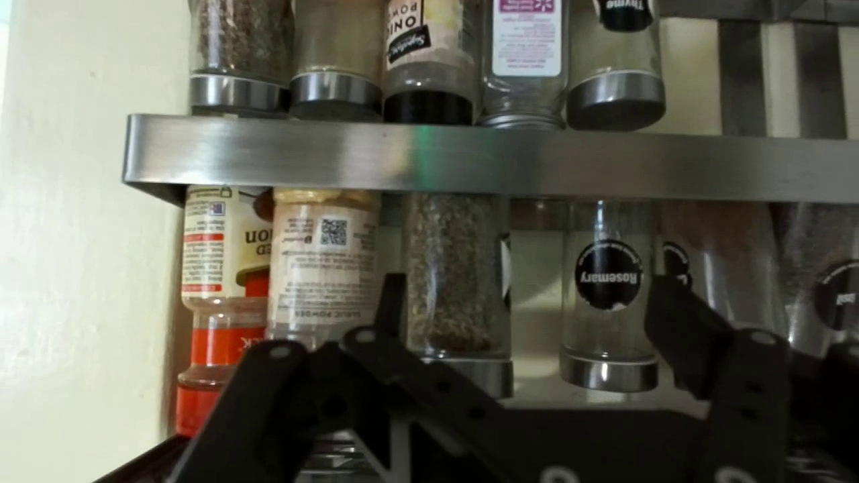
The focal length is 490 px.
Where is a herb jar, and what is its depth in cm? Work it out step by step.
Position in the image: (335, 82)
Edge pixels: (295, 58), (381, 60)
Apparent size = sqrt((381 - 295)^2 + (60 - 58)^2) = 86 px
Real size ≈ 4.0 cm
Depth = focal length * real size / apparent size = 490 * 4.0 / 86 = 22.8 cm
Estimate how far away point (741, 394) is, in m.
0.09
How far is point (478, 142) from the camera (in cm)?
17.9
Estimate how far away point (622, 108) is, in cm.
22.4
